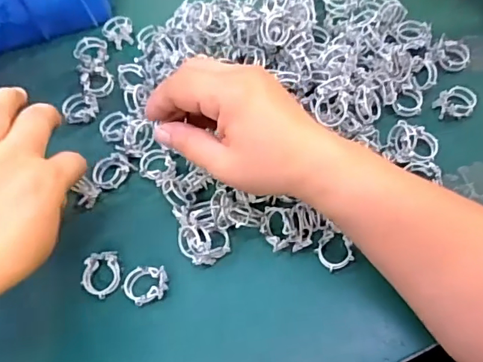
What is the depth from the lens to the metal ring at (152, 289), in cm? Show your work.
Opposite edges: (121, 286), (168, 286)
Physical size across the view ≈ 3.3 cm
Apparent size = 168 - 121 = 47 px
Focal length ≈ 480 px
Distance = focal length × physical size / apparent size = 480 × 3.3 / 47 = 33.7 cm
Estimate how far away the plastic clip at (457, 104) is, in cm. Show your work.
Opposite edges: (432, 103), (476, 103)
Physical size across the view ≈ 3.7 cm
Apparent size = 476 - 432 = 44 px
Distance = focal length × physical size / apparent size = 480 × 3.7 / 44 = 40.4 cm
